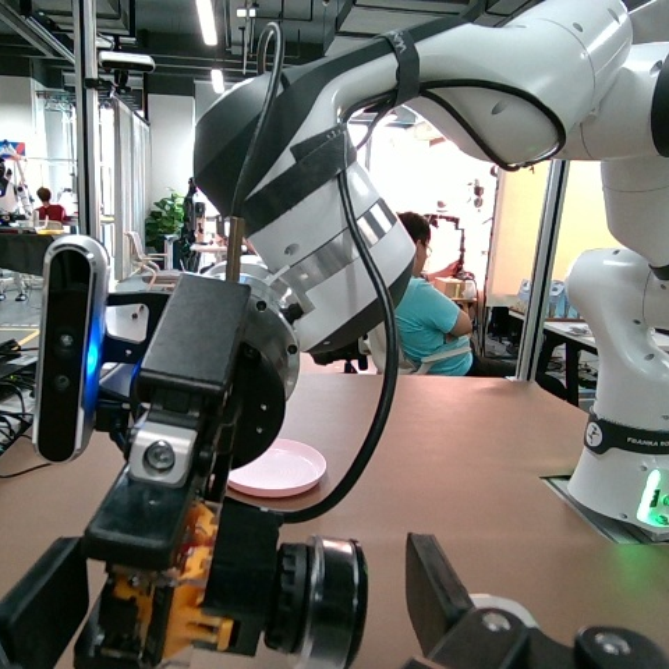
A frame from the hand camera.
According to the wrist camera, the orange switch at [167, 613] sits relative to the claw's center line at twenty-one millimetres down.
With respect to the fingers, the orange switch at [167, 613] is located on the left.
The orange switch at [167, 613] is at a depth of one hundred sixty-four millimetres.
